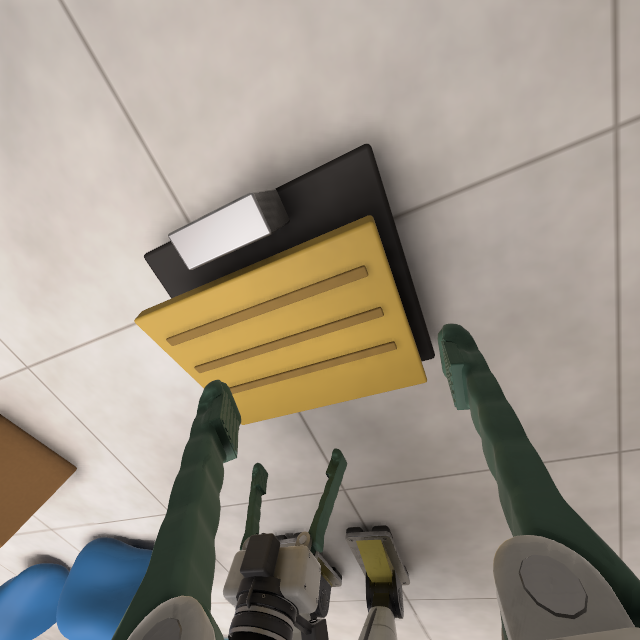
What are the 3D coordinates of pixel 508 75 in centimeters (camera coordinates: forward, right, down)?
(29.0, 19.2, -24.9)

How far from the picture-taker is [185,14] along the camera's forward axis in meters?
0.30

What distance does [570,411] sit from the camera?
0.46 meters

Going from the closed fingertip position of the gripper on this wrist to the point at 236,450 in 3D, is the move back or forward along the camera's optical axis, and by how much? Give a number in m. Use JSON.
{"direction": "back", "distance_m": 0.028}

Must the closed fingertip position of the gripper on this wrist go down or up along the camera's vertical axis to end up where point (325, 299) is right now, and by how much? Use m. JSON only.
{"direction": "up", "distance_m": 0.054}

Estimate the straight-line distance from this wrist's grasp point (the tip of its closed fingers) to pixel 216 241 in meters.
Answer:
0.18

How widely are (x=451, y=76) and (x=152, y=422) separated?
75.1cm

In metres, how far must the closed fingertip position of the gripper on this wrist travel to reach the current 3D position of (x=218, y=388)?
0.07

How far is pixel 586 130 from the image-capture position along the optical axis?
0.30 m

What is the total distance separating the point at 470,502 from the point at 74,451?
91.8 centimetres

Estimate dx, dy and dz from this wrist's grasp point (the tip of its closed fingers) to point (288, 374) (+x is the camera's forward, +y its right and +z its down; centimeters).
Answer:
(17.8, -4.8, 3.3)

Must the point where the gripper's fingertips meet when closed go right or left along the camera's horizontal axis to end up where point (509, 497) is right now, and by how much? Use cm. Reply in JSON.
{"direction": "right", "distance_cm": 4.0}

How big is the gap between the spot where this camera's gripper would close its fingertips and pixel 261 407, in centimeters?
26.3

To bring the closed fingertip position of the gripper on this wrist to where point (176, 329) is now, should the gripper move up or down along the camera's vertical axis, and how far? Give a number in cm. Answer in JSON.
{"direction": "up", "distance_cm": 2.3}

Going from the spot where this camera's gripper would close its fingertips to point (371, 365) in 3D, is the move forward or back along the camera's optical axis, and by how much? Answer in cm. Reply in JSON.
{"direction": "forward", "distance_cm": 16.7}

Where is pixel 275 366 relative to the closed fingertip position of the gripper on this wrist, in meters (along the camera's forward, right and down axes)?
(0.176, -0.063, 0.023)

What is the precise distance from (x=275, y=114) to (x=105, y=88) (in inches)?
8.27

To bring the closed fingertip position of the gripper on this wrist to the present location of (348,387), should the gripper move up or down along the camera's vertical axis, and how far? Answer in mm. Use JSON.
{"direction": "down", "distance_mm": 53}

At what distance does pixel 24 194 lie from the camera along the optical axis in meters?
0.42

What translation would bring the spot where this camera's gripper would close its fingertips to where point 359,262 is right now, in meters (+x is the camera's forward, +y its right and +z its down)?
(0.086, 0.027, -0.086)
